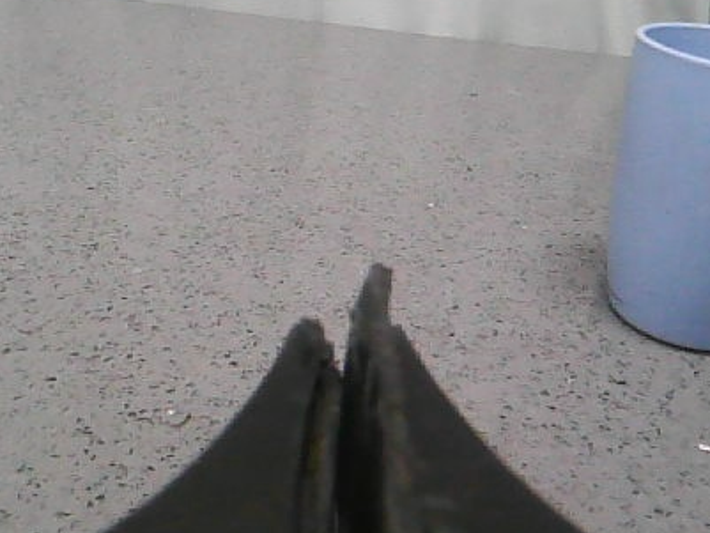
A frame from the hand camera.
The offset in depth of point (409, 250) relative to point (648, 409) is three inches.
For point (271, 294) versus point (516, 227), the deeper object is point (516, 227).
The z-distance from the camera to point (425, 293) is thirteen inches.
Seen from the camera, point (87, 213) lies at a depth of fourteen inches.
The range from the camera to point (307, 411) is four inches.
Straight-line distance, point (409, 250) to point (307, 411): eleven inches.
